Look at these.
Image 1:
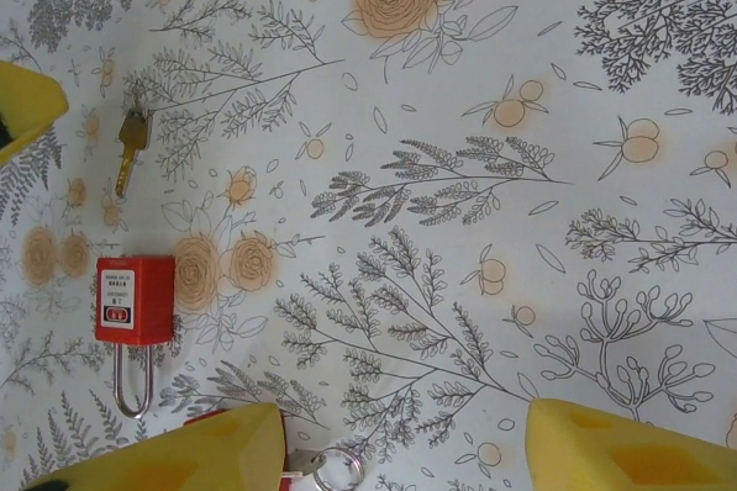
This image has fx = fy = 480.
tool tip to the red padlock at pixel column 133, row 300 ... 205 mm
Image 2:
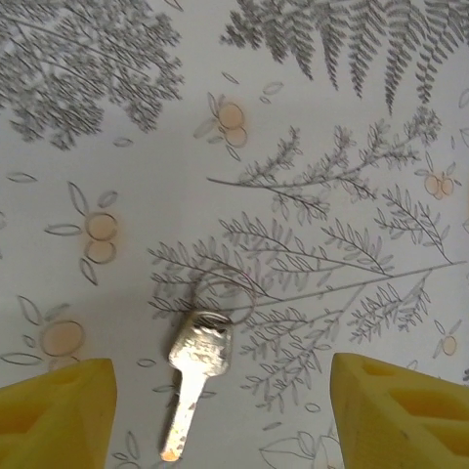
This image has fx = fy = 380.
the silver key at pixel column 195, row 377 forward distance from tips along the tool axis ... 26 mm
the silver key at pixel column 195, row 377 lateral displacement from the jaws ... left: 8 mm
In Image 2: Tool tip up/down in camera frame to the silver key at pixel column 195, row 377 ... down
